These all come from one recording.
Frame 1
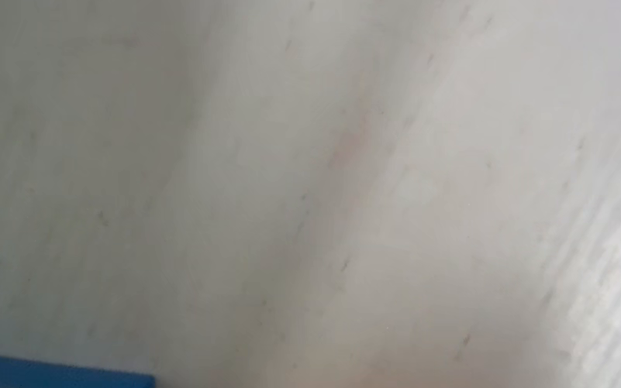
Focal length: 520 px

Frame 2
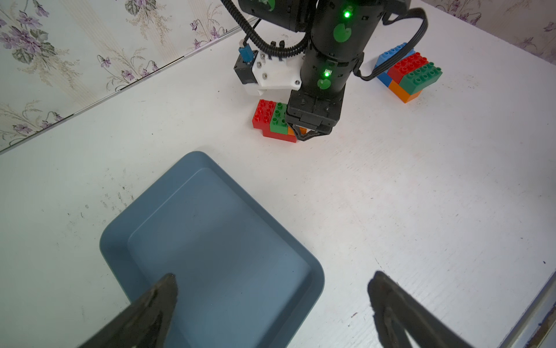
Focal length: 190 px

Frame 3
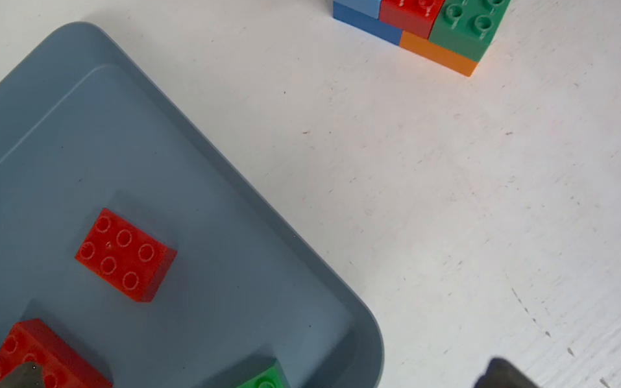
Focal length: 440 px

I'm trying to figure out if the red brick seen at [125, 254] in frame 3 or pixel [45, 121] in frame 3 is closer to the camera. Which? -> It's the red brick seen at [125, 254] in frame 3.
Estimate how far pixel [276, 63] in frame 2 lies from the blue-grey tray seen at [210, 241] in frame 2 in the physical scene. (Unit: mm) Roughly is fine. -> It's about 249 mm.
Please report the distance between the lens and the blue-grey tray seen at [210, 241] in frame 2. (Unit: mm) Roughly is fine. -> The blue-grey tray seen at [210, 241] in frame 2 sits about 297 mm away.
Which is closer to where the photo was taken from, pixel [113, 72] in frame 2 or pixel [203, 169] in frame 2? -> Pixel [203, 169] in frame 2 is the nearer one.
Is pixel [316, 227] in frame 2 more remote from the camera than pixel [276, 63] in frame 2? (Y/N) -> Y
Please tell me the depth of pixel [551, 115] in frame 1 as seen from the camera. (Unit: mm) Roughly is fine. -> That's 84 mm.
